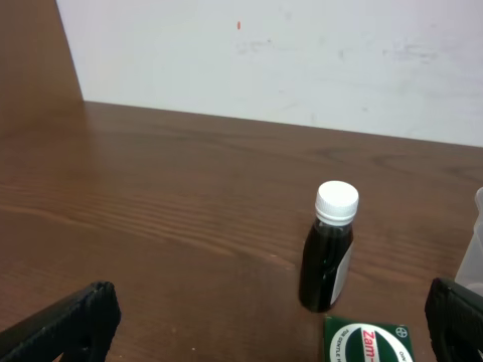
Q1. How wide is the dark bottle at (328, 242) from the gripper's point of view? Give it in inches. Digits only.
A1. 1.3

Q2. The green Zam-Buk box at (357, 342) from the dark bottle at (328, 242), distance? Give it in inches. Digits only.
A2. 2.8

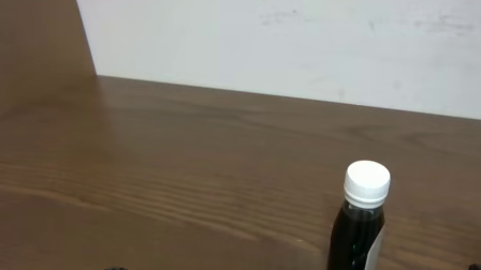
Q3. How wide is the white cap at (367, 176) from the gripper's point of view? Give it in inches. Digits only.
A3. 1.1

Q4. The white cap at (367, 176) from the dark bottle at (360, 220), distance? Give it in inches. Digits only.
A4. 1.2

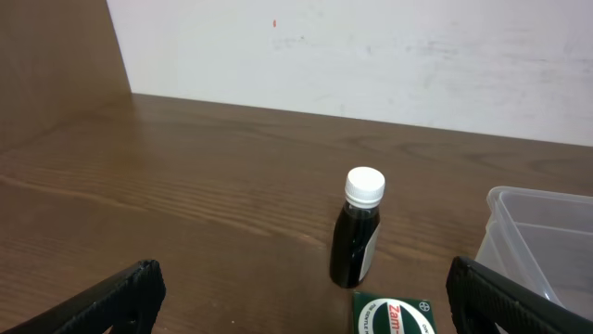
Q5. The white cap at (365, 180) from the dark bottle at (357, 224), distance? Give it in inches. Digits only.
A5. 1.4

